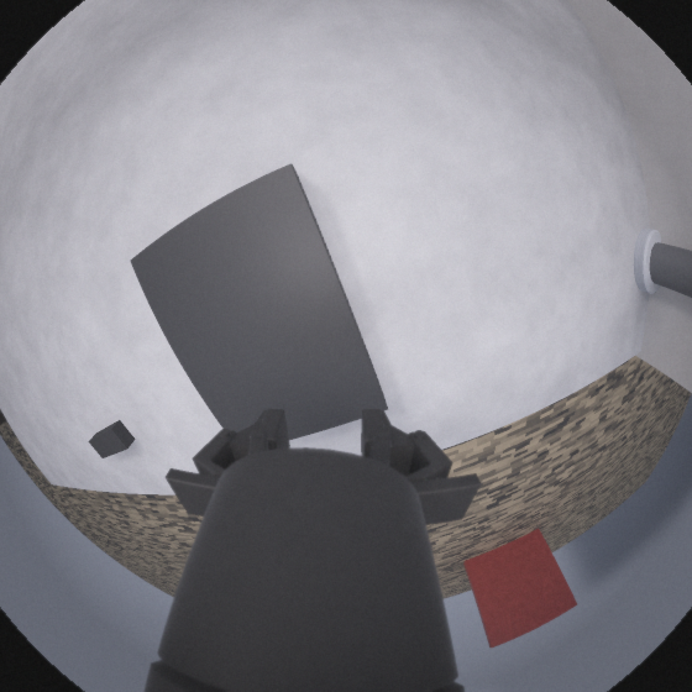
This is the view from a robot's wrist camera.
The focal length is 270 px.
<question>I'd like the distance from the camera to the box seen at (261, 310). No need to be exact. Write numbers in words.</question>
<answer>eighteen centimetres</answer>
<question>I'd like the distance from the camera to the block seen at (111, 440). No need to be exact. Write numbers in words.</question>
<answer>twenty-three centimetres</answer>
<question>I'd like the distance from the camera to the point at (493, 93). No need to be exact. Write numbers in words.</question>
<answer>thirteen centimetres</answer>
